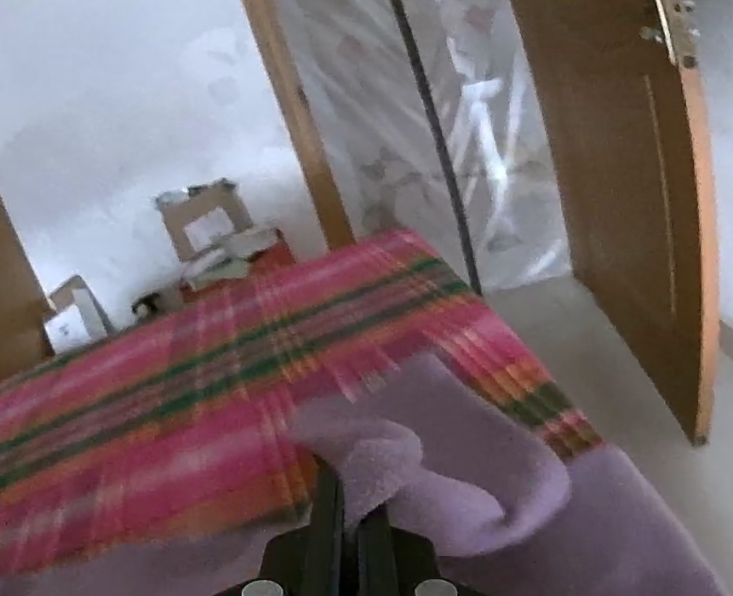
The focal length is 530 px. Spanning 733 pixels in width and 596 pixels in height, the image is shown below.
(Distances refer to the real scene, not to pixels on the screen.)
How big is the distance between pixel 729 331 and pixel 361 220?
1.266 meters

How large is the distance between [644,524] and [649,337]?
1.210 meters

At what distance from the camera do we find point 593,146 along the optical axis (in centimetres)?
131.0

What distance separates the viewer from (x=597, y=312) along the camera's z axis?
165.5 cm

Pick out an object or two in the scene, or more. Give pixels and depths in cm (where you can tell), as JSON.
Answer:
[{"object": "garment", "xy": [443, 472]}, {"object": "open wooden door", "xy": [613, 106], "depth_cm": 106.9}]

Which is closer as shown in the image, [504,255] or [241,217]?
[241,217]

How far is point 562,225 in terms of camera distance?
75.86 inches

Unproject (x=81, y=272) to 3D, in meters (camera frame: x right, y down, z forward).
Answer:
(-0.914, -0.099, 1.518)

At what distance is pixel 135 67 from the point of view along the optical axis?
131.5 cm

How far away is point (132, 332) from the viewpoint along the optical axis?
662mm

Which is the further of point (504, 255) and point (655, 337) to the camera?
point (504, 255)

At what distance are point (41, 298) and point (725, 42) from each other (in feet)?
6.719

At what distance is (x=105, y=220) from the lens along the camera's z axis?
1.468 m

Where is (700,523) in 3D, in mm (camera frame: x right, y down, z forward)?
(681, 435, 833)

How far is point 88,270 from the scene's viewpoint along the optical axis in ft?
4.979

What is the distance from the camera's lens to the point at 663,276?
1.060 metres

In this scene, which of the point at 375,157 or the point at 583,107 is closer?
the point at 583,107

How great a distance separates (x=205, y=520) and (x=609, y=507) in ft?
0.733
